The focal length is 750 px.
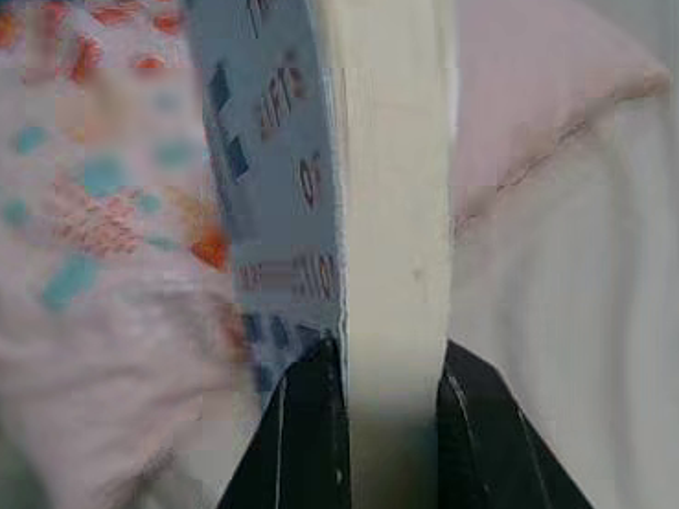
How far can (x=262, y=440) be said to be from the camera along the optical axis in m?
0.077

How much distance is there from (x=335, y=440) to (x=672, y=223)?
21.54 inches

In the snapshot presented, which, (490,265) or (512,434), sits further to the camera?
(490,265)

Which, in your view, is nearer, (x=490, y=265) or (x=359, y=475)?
(x=359, y=475)

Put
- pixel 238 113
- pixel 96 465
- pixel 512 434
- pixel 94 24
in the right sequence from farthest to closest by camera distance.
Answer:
pixel 94 24 > pixel 96 465 > pixel 238 113 > pixel 512 434

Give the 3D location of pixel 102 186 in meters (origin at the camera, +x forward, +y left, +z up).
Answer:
(0.453, 0.144, 0.041)

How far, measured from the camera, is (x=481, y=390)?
82mm

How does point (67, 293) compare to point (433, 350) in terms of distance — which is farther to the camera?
point (67, 293)

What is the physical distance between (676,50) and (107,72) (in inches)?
21.15

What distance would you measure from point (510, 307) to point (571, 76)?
0.726 ft

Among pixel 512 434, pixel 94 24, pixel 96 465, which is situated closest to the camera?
pixel 512 434

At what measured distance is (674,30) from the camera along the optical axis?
0.758 metres

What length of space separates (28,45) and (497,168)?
362 mm

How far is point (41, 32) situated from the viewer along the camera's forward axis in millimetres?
552

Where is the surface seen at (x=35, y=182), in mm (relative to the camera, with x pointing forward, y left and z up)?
(457, 187, 44)

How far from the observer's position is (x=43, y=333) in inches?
16.81

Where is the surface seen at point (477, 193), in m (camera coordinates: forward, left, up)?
(0.560, -0.102, 0.044)

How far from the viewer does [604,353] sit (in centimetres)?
48.3

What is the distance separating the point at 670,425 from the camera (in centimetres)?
44.4

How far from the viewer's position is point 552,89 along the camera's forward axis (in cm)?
60.5

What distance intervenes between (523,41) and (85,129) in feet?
1.152

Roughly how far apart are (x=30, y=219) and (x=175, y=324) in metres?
0.110

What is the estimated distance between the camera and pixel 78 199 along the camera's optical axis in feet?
1.470
